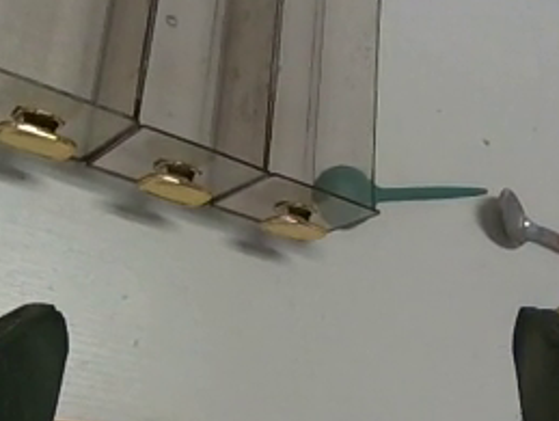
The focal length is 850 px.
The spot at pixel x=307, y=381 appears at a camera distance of 519 mm.
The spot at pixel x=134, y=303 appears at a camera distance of 463 mm.
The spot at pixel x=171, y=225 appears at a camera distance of 490 mm.
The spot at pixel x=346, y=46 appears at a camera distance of 579 mm.
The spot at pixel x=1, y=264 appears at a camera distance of 426 mm.
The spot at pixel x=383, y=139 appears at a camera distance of 615 mm.
